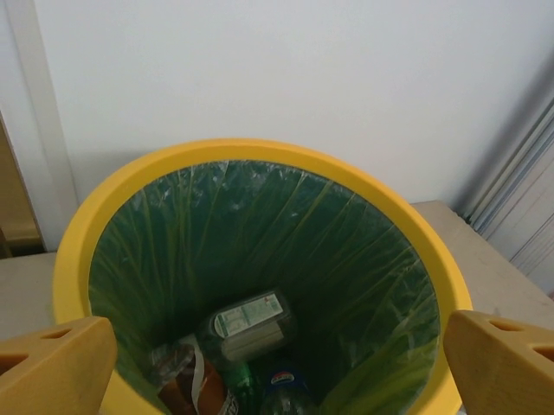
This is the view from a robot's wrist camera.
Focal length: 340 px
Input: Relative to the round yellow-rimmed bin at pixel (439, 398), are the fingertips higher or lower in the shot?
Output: higher
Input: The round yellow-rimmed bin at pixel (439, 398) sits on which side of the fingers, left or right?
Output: right
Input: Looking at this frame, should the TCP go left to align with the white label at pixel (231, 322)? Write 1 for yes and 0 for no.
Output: 1
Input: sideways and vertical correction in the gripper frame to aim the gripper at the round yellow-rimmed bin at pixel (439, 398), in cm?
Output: right by 8.6 and down by 9.6
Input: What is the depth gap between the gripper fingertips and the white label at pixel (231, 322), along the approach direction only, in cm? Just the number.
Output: 21.4
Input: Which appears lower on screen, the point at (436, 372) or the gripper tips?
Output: the point at (436, 372)
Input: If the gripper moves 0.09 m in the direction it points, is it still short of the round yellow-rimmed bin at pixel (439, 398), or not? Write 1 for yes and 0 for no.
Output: 0
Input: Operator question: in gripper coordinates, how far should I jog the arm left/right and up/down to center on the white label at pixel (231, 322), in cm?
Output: left by 5.0 and down by 21.3
